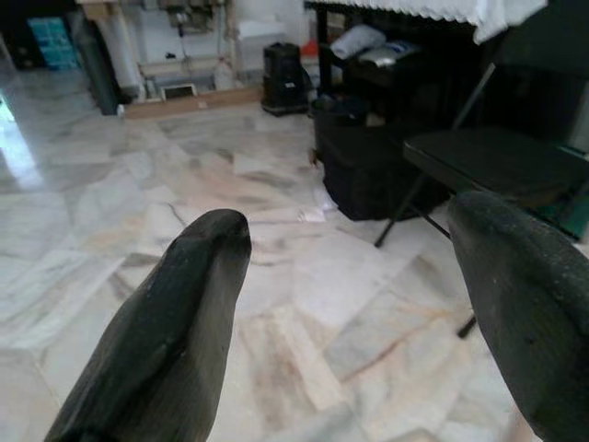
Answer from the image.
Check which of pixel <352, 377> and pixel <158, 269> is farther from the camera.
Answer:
pixel <352, 377>
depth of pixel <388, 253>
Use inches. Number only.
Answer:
47.9
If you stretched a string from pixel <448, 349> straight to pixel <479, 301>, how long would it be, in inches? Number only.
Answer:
37.2
